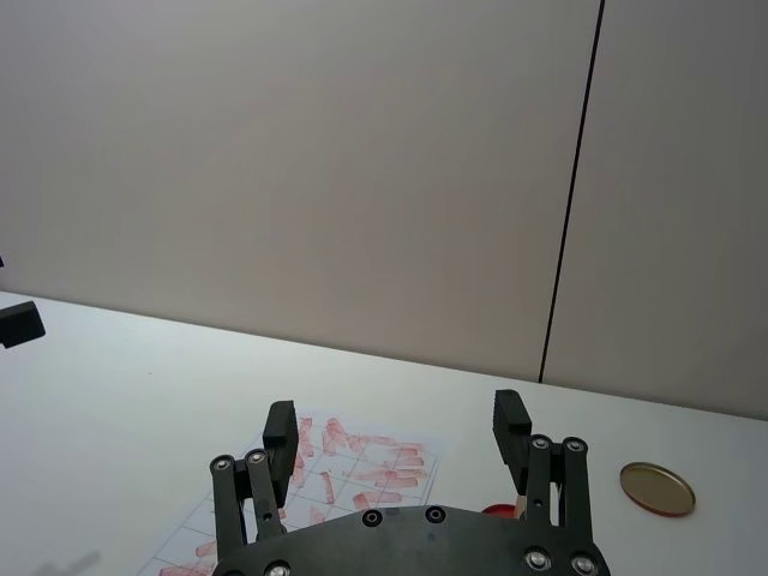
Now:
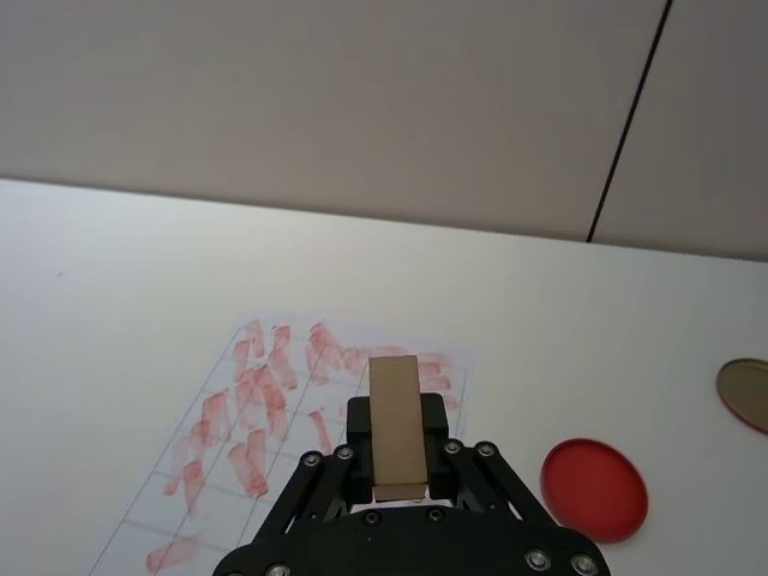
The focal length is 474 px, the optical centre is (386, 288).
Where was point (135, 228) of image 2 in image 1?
[206, 345]
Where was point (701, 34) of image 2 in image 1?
[585, 246]
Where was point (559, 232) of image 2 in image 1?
[513, 370]
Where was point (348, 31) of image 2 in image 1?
[374, 230]
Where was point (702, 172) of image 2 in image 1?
[605, 331]
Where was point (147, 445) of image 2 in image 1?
[201, 482]
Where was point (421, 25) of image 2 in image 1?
[419, 230]
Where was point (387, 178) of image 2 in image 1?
[391, 324]
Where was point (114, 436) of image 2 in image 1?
[178, 474]
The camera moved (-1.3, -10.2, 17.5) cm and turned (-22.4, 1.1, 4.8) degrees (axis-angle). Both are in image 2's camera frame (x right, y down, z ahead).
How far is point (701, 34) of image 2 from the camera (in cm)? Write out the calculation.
Same point in image 1: (585, 246)
Lens distortion: small
Corrected for the turn = (585, 246) rotated by (22.4, -1.1, -4.8) degrees = (586, 24)
Parallax in x = 586 - 701 = -115 px
Pixels from centre = 586 - 386 = 200 px
Depth = (focal length * move right - pixels from centre * move ahead) / parallax = (474 * (-1.3) - 200 * 17.5) / (-115) = (-616.2 - 3500) / (-115) = -4116.2 / (-115) = 35.8 cm
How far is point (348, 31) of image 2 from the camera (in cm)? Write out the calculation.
Same point in image 1: (374, 230)
Lens distortion: small
Corrected for the turn = (374, 230) rotated by (22.4, -1.1, -4.8) degrees = (348, 23)
Parallax in y = 23 - 31 = -8 px, too small to triangulate
Depth ≈ 39.9 cm
